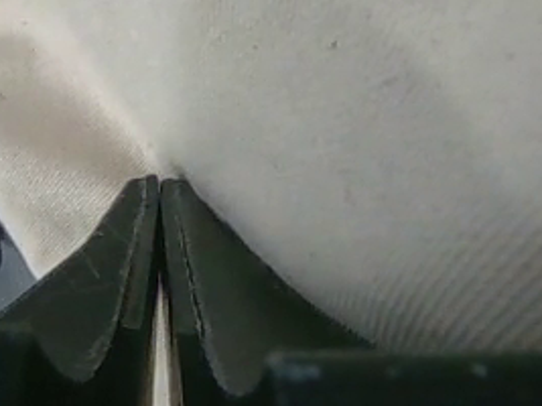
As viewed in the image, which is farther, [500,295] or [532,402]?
[500,295]

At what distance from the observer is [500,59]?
0.231 feet

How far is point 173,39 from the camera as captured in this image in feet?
0.37

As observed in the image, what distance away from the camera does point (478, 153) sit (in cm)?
7.6

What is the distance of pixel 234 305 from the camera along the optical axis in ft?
0.29

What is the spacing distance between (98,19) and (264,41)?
0.148ft

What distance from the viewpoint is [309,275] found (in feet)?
0.34

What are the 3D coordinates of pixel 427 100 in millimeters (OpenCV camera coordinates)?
(15, -10, 79)

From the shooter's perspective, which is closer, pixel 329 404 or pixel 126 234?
pixel 329 404

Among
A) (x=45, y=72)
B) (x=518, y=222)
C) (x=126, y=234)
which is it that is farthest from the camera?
(x=45, y=72)

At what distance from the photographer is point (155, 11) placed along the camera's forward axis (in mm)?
114

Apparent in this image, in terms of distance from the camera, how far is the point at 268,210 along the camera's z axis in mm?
109

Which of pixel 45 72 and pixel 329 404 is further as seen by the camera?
pixel 45 72

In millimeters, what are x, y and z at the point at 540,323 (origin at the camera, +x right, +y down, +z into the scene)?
(24, 11, 78)

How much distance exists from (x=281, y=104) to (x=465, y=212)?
0.03 meters

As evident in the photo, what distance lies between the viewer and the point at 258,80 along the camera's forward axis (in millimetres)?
102

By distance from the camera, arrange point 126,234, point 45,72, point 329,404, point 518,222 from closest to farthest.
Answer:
point 329,404
point 518,222
point 126,234
point 45,72

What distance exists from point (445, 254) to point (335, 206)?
0.02 m

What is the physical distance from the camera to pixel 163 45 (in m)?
0.12

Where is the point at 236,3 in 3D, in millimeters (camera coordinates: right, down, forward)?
(-4, -25, 98)

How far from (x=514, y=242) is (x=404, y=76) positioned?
0.062ft
